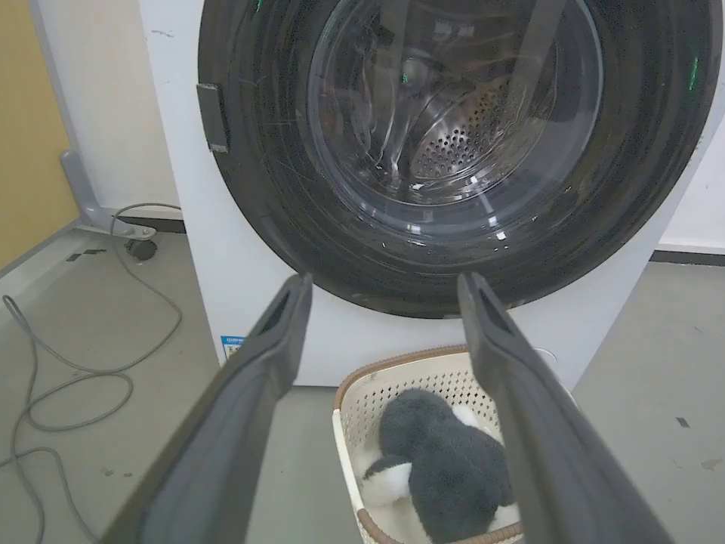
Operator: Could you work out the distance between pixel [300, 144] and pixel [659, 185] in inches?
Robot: 15.3 inches
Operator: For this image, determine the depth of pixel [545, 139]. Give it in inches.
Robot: 16.6 inches
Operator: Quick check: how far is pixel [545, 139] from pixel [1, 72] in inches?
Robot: 39.9 inches
